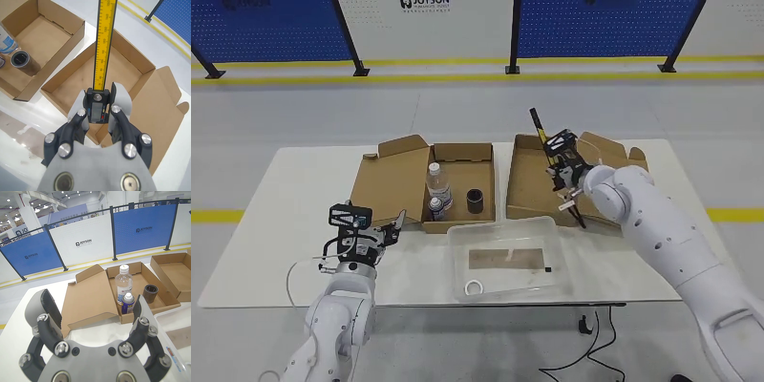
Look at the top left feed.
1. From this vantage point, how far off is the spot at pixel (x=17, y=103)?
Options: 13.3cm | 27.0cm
27.0cm
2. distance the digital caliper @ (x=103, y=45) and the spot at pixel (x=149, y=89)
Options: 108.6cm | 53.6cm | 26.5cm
26.5cm
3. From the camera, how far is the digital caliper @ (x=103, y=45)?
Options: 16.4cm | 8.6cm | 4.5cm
8.6cm
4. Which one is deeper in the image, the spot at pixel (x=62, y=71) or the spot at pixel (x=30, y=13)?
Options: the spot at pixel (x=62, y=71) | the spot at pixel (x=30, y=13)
the spot at pixel (x=30, y=13)
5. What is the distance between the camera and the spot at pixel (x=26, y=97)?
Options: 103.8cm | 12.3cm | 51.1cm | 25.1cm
25.1cm
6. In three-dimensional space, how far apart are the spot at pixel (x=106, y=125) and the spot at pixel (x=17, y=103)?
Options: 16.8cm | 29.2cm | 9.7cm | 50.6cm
29.2cm
